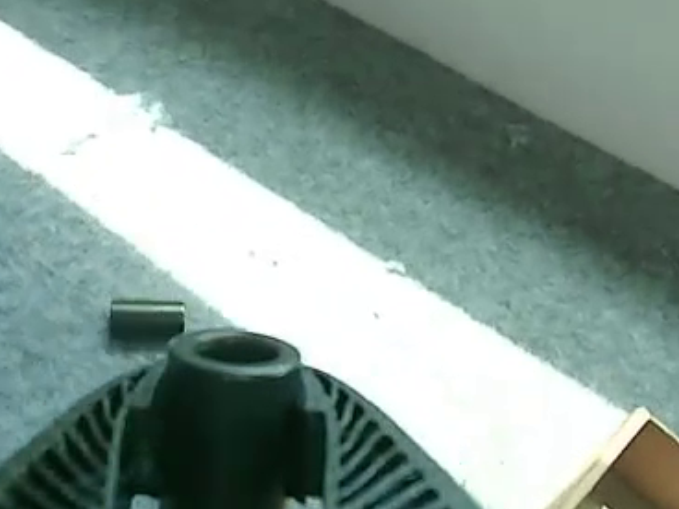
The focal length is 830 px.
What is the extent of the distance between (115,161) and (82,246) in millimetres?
62

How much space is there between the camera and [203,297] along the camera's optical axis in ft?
1.341

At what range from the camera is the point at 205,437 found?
11.5 centimetres

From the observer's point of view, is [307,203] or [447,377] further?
[307,203]

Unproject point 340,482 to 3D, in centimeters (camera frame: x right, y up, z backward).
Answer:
(0.0, -2.8, -10.2)

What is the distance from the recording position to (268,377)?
11.5 cm

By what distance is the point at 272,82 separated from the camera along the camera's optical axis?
1.701 ft

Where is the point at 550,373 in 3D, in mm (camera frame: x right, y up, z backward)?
(105, -59, -426)

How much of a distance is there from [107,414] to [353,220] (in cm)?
35.3

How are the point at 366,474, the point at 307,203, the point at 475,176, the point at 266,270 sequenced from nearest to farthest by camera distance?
the point at 366,474
the point at 266,270
the point at 307,203
the point at 475,176

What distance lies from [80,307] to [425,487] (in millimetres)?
321

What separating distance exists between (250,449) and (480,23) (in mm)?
463

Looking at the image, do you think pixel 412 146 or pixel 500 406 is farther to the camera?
pixel 412 146

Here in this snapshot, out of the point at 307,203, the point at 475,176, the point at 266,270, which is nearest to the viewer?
the point at 266,270

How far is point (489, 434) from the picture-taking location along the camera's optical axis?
39.7 centimetres

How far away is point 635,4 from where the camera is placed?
0.474 metres

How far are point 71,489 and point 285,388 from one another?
0.108ft

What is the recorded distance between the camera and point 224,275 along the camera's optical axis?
41.9cm

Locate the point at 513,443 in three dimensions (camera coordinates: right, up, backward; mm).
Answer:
(80, -88, -397)

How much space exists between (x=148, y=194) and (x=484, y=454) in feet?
0.707

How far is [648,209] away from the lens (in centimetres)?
51.5

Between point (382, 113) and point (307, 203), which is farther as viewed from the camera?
point (382, 113)

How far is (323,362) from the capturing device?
1.318 feet
